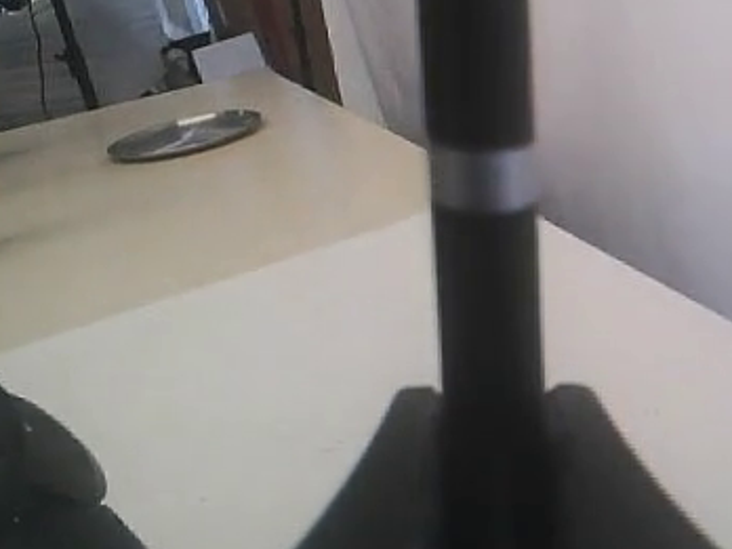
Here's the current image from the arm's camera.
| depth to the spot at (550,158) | 3.9 ft |
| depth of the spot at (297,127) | 6.0 ft |
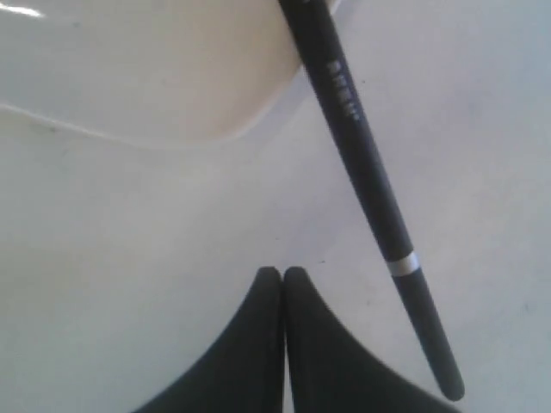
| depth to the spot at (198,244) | 0.5 ft |
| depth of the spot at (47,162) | 0.4 ft |
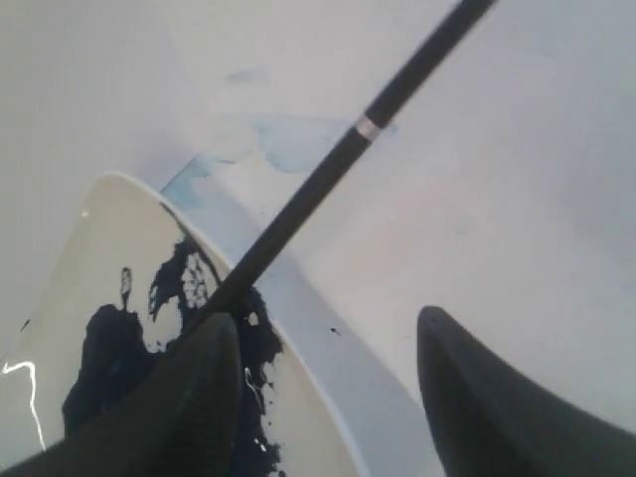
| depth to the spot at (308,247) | 0.7 ft |
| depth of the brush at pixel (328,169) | 0.7 ft |
